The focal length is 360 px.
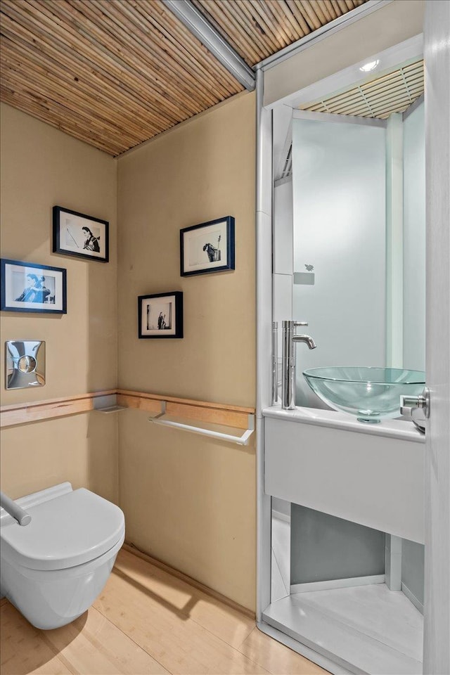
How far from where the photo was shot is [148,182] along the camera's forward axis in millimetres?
1881

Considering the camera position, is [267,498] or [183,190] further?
[183,190]

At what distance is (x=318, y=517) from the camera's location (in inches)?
59.3

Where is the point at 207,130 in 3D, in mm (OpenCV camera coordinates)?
(-77, -930, 1619)

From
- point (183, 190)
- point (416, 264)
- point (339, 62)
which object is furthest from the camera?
point (183, 190)

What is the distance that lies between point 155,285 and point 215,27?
106 centimetres

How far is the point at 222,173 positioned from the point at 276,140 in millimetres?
258

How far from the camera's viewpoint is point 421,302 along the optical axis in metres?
1.42

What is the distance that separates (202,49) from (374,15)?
0.56 meters

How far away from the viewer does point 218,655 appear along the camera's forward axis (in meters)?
1.31

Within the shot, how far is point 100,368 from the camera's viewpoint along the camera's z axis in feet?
6.38

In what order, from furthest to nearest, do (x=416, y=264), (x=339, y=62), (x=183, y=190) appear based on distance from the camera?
(x=183, y=190), (x=416, y=264), (x=339, y=62)

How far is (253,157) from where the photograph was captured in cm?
147

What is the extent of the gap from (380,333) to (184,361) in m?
0.89

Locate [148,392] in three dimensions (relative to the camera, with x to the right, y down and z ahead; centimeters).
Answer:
(-40, 29, 189)

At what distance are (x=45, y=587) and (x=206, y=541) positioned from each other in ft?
2.21

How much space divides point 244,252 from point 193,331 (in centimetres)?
44

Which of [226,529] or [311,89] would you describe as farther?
[226,529]

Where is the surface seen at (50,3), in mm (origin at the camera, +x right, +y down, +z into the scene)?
(-529, -1010, 1092)

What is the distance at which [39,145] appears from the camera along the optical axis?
5.44 feet

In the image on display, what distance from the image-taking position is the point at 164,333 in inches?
70.2

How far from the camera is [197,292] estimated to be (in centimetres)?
167

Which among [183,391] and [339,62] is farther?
[183,391]
